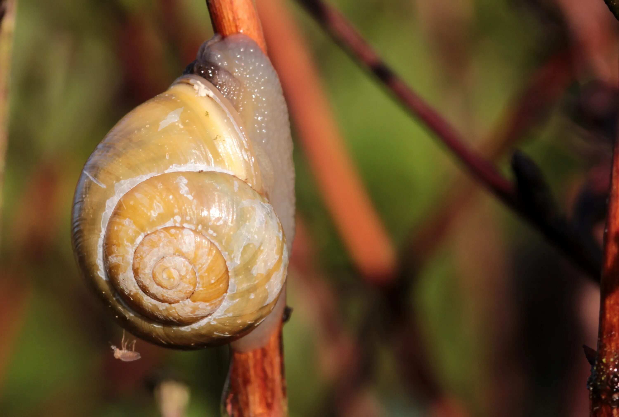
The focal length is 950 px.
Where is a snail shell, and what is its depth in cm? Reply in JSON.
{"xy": [193, 203], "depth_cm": 7.1}
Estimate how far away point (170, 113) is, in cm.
7.3
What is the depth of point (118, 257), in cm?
7.0
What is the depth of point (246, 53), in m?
0.074
